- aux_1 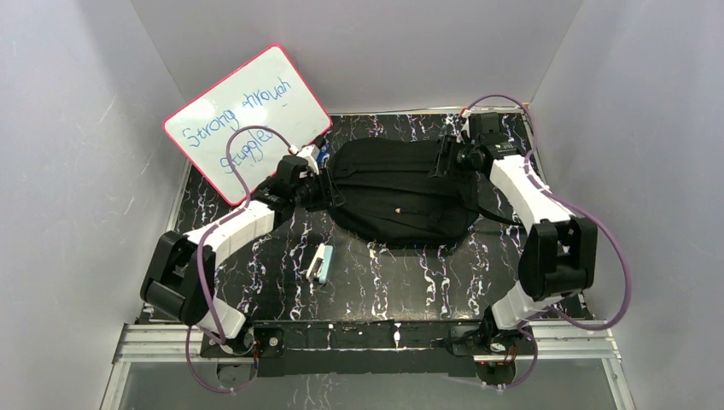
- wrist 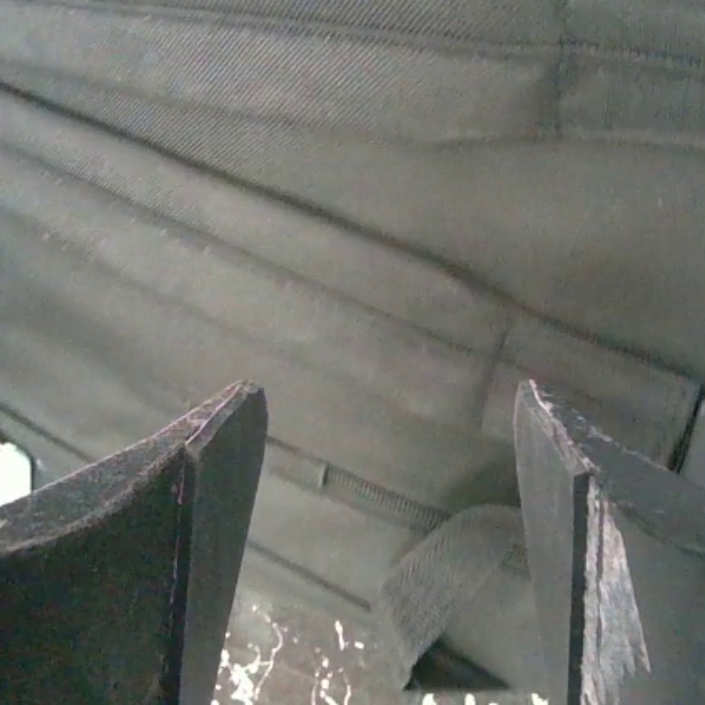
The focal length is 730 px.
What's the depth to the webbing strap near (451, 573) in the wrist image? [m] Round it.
0.22 metres
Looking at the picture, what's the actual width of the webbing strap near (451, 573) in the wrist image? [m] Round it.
0.02 metres
